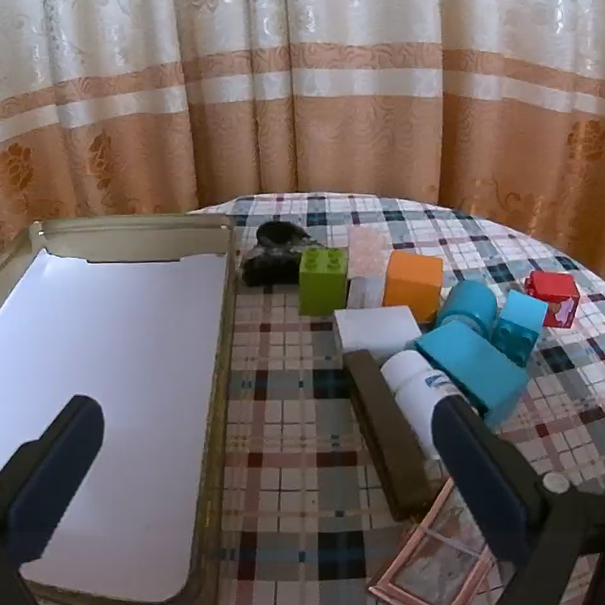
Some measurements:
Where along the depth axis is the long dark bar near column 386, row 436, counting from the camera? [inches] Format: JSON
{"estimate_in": 6.8}
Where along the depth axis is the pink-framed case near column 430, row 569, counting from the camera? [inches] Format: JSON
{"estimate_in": 5.1}
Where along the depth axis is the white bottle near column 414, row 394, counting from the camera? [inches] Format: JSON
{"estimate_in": 7.1}
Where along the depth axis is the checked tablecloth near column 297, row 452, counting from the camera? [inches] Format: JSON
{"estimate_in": 7.7}
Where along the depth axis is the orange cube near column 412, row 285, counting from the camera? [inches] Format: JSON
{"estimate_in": 10.0}
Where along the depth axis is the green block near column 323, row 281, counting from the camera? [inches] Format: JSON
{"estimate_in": 10.8}
